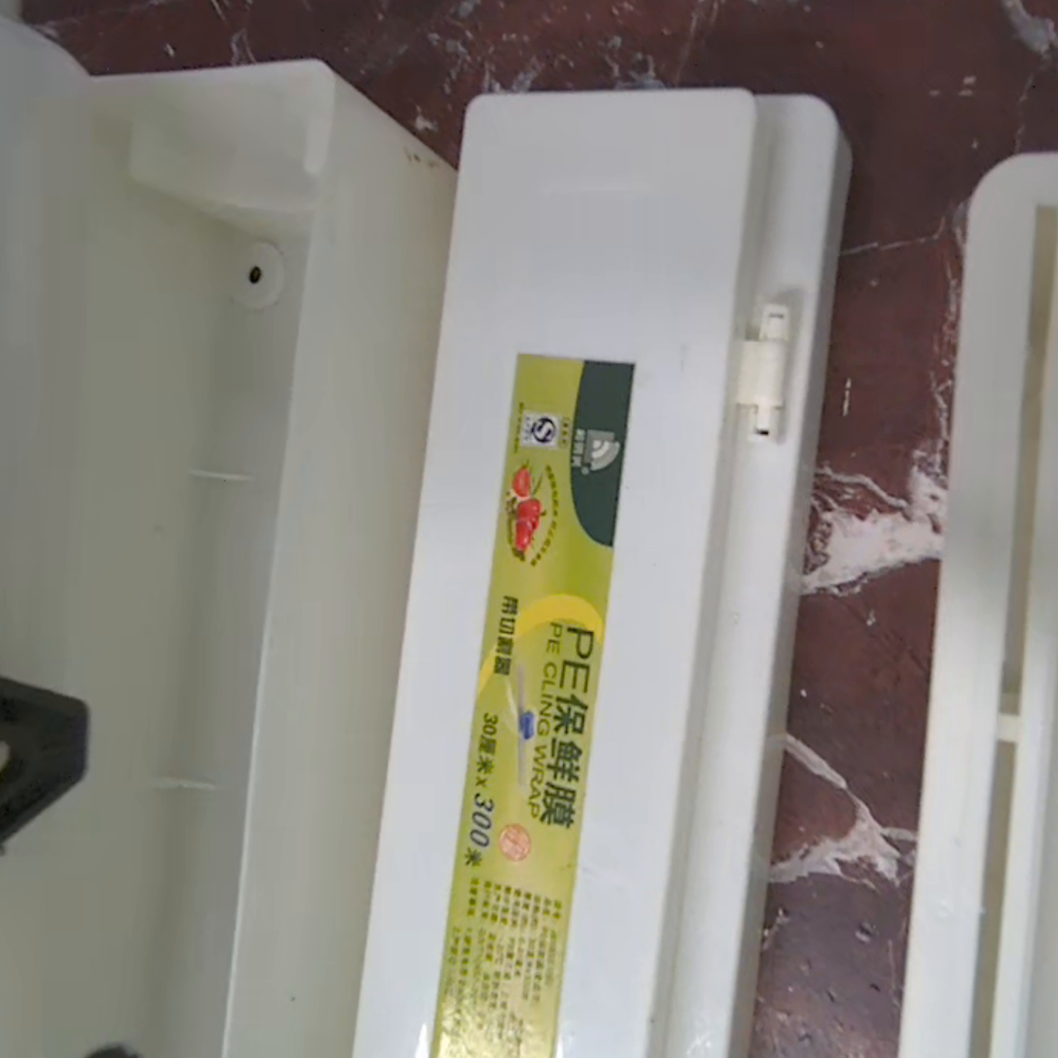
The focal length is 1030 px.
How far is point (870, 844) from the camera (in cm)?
24.1
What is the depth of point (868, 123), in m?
0.252
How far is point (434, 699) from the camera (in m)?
0.245
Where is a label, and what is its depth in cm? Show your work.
Location: (542, 650)
Edges: (454, 851), (575, 865)
Span in pixels = sqrt((575 - 454)^2 + (865 - 851)^2) = 122 px
Real span: about 2.9 cm
Distance from the camera = focal length * real span / span in pixels = 1030 * 2.9 / 122 = 24.5 cm
